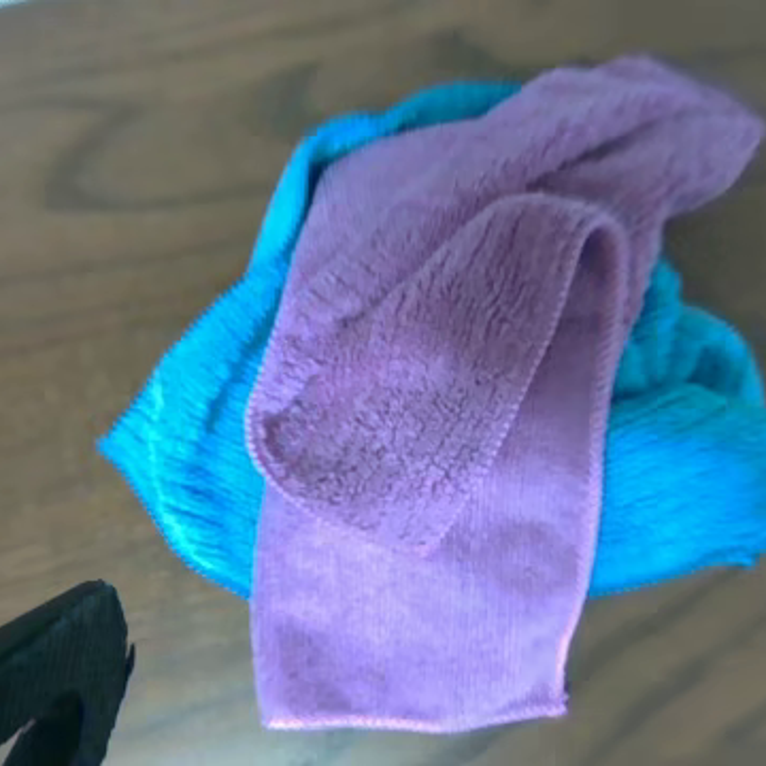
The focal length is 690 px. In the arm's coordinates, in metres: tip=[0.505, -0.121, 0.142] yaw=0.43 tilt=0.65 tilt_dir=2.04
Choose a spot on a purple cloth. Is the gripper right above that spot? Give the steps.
Purple cloth: at (479, 245)
Going straight down, the gripper lands at: (459, 582)
Offset right in the image ~ 0.006 m
Offset up in the image ~ 0.092 m
Image right, in the arm's axes = (cos(yaw), sin(yaw)) = (cos(0.43), sin(0.43)) = (0.909, 0.417)
Image up, in the arm's axes = (-sin(yaw), cos(yaw)) = (-0.417, 0.909)
Move = offset right * image right + offset up * image up = 0.006 * (0.909, 0.417) + 0.092 * (-0.417, 0.909) = (-0.033, 0.086) m
Target = tip + move = (0.505, -0.121) + (-0.033, 0.086) = (0.472, -0.035) m
Distance to move = sqrt((-0.033)**2 + 0.086**2) = 0.092 m
Lined up (within 0.02 m)? 0.092 >= 0.02, so no
